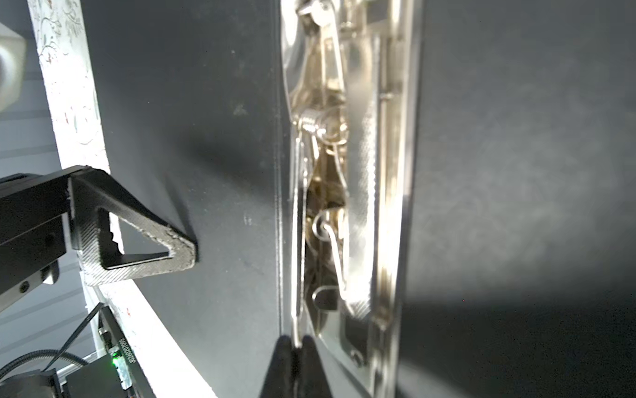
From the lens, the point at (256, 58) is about 3.7 inches away.
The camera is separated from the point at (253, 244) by 5.1 inches.
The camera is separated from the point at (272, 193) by 4.4 inches.
